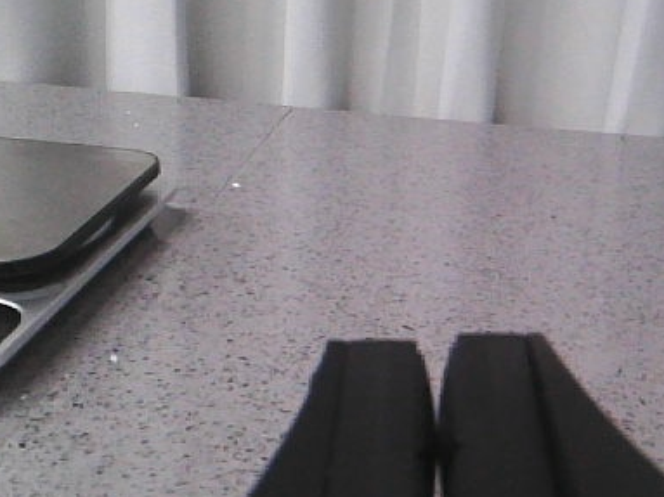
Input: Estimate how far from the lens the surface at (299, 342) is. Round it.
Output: 36 centimetres
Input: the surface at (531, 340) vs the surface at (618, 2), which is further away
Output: The surface at (618, 2)
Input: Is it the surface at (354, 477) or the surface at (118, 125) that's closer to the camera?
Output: The surface at (354, 477)
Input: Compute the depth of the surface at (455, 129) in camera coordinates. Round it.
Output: 68 centimetres
